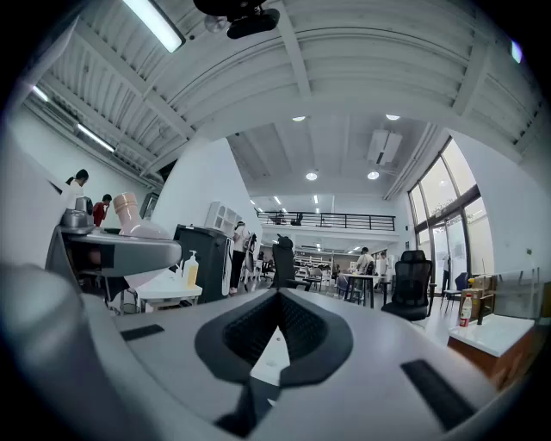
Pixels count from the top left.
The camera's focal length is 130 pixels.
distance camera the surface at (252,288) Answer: 11ft
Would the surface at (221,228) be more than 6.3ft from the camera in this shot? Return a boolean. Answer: true
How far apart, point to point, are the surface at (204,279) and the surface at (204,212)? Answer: 6ft
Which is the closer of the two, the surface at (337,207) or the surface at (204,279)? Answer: the surface at (204,279)
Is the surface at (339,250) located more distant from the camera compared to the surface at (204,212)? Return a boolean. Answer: true
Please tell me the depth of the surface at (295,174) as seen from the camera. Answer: 23ft
